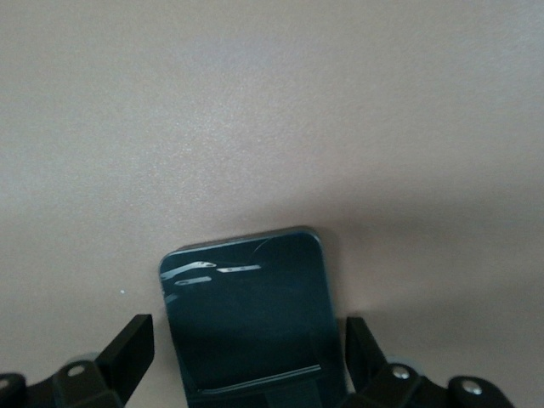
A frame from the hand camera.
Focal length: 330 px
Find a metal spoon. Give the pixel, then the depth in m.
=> Not in frame
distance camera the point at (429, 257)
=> About 0.145 m
